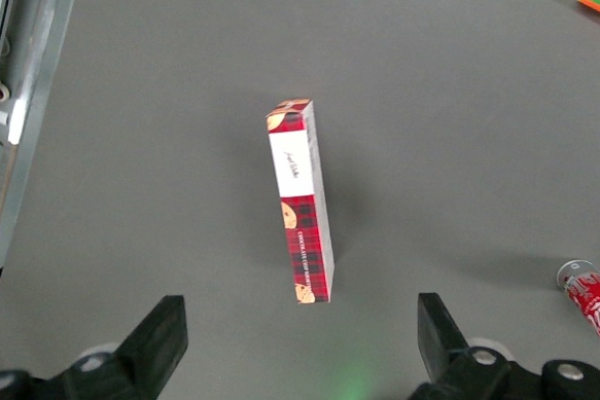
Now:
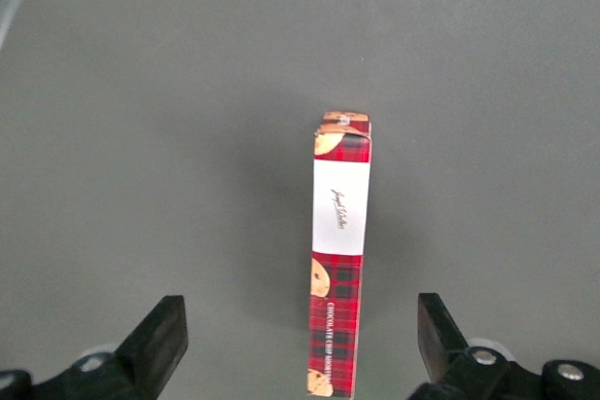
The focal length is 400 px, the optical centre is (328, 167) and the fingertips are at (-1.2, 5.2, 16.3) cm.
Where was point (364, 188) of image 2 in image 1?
[306, 147]
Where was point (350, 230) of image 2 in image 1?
[302, 178]
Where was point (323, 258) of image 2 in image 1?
[288, 200]
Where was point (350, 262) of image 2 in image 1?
[307, 200]
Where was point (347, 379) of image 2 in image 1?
[323, 287]
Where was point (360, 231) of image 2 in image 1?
[310, 178]
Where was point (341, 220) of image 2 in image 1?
[294, 172]
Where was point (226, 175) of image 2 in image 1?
[217, 159]
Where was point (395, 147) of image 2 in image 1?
[333, 118]
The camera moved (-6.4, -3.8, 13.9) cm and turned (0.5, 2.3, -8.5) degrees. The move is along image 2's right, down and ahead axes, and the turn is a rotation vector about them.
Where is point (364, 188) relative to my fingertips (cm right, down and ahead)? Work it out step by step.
Same point in image 1: (306, 147)
Lens distortion: small
Corrected for the turn = (306, 147) rotated by (-0.5, -2.3, 8.5) degrees = (293, 146)
Parallax in x = 293 - 364 = -71 px
Pixels from centre = 293 - 328 = -35 px
Depth = (focal length × move right - pixels from centre × move ahead) / parallax = (400 × (-6.4) - (-35) × 13.9) / (-71) = (-2560 - (-486.5)) / (-71) = -2073.5 / (-71) = 29.2 cm
Right of the camera = (x - centre x) × depth / focal length = (364 - 328) × 29.2 / 400 = 2.6 cm
Down from the camera = (y - centre y) × depth / focal length = (188 - 167) × 29.2 / 400 = 1.5 cm
From the fingertips = (right, down, depth) - fingertips = (2.6, 1.5, 29.2) - (-1.2, 5.2, 16.3) = (3.8, -3.7, 12.9) cm
If I closed now, would that point be between the fingertips? no
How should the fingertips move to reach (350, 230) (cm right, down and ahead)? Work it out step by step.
Same point in image 1: (302, 178)
Lens distortion: small
Corrected for the turn = (302, 178) rotated by (-0.5, -2.3, 8.5) degrees = (284, 176)
Parallax in x = 284 - 350 = -66 px
Pixels from centre = 284 - 328 = -44 px
Depth = (focal length × move right - pixels from centre × move ahead) / parallax = (400 × (-6.4) - (-44) × 13.9) / (-66) = (-2560 - (-611.6)) / (-66) = -1948.4 / (-66) = 29.5 cm
Right of the camera = (x - centre x) × depth / focal length = (350 - 328) × 29.5 / 400 = 1.6 cm
Down from the camera = (y - centre y) × depth / focal length = (230 - 167) × 29.5 / 400 = 4.6 cm
From the fingertips = (right, down, depth) - fingertips = (1.6, 4.6, 29.5) - (-1.2, 5.2, 16.3) = (2.8, -0.6, 13.2) cm
If I closed now, would that point be between the fingertips? no
